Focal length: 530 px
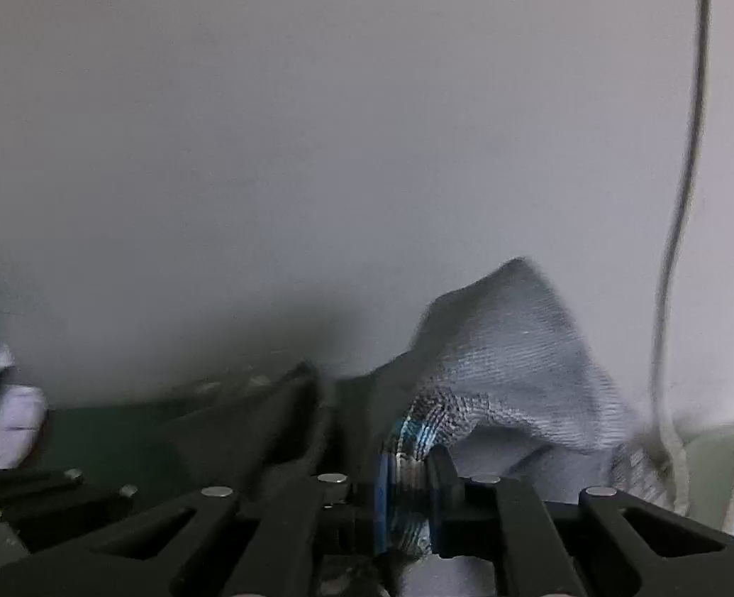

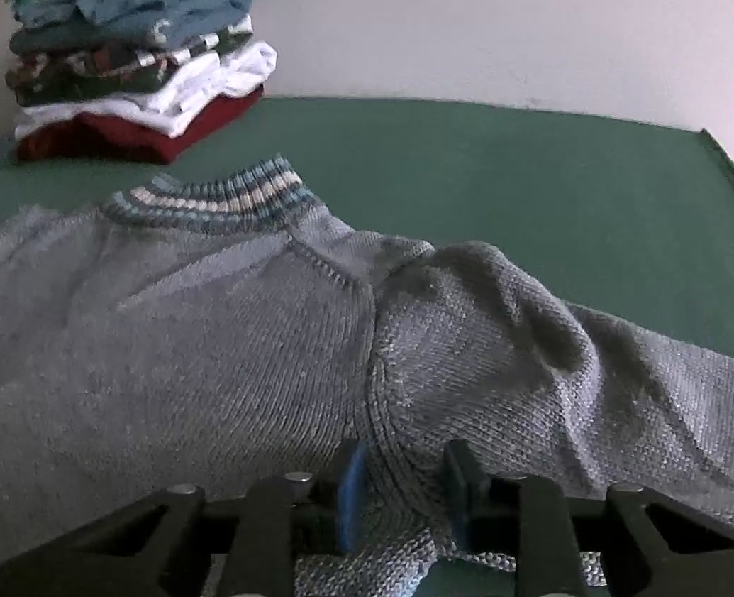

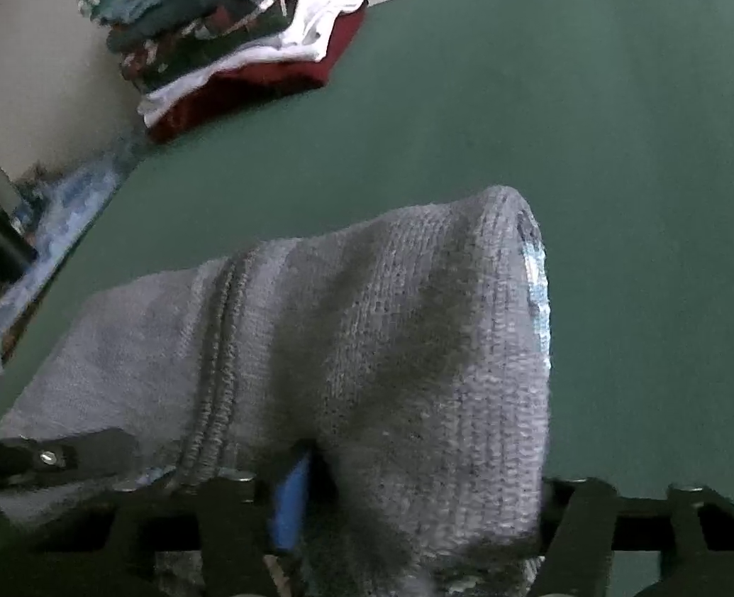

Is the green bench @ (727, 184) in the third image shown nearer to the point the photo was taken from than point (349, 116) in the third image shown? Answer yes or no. yes
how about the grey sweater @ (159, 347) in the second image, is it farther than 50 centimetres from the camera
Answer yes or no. no
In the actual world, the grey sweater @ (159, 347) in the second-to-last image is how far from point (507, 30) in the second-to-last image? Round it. roughly 45 centimetres
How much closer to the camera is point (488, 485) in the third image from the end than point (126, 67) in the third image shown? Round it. 37 centimetres
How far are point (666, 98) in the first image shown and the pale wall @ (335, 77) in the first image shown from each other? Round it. roughly 21 centimetres
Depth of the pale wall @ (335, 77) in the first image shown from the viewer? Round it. roughly 31 centimetres
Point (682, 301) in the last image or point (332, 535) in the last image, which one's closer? point (332, 535) in the last image
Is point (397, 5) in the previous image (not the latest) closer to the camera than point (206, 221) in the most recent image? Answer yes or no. no
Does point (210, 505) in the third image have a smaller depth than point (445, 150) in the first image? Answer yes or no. yes
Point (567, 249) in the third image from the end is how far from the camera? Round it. roughly 35 centimetres
